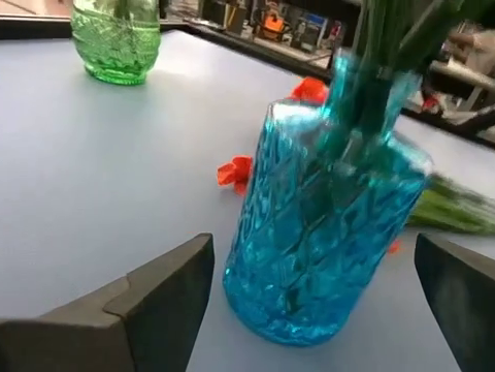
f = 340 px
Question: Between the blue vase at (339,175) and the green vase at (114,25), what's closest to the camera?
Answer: The closer one is the blue vase.

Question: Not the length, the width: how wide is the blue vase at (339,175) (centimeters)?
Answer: About 5.6 cm across.

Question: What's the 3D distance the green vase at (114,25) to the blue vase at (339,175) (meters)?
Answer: It comes to 0.282 m.

